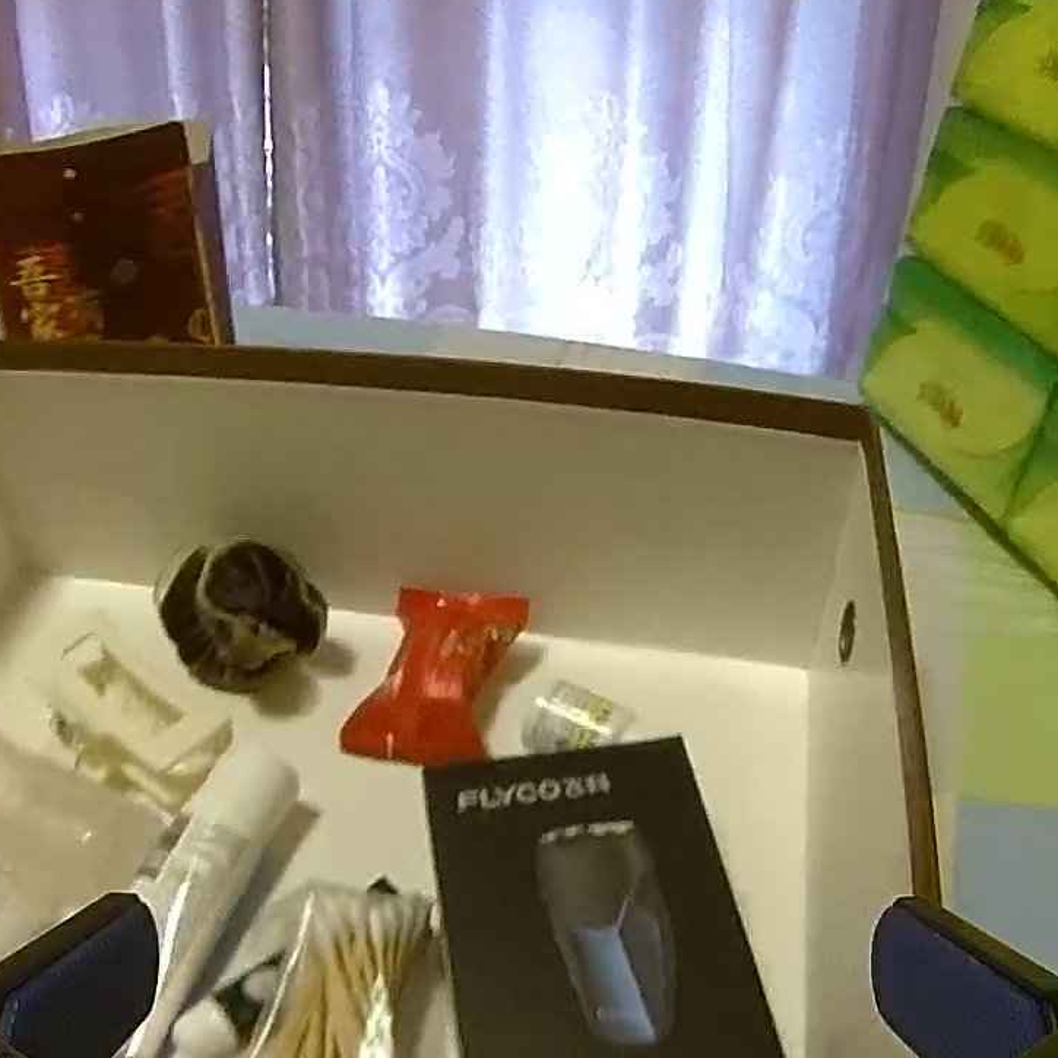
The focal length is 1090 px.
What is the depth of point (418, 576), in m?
0.41
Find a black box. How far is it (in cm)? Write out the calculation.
Pixel: (611, 1013)
Edge pixels: (454, 981), (746, 939)
Apparent size = √((746 - 454)² + (981 - 939)²) = 295 px
Physical size ≈ 7.8 cm
Depth = focal length · physical size / apparent size = 1090 · 7.8 / 295 = 28.8 cm
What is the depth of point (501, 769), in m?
0.32
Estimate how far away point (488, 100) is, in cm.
131.5
